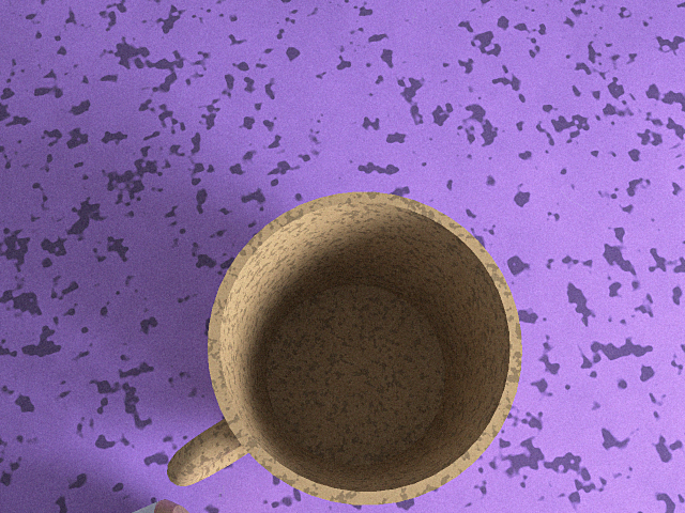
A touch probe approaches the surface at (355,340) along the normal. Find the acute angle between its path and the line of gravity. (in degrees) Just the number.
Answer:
0
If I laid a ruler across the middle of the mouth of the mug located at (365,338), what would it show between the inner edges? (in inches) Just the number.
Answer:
3
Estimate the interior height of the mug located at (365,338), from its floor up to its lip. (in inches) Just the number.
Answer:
4
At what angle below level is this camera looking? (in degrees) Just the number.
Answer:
75
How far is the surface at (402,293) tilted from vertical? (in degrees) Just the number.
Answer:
5
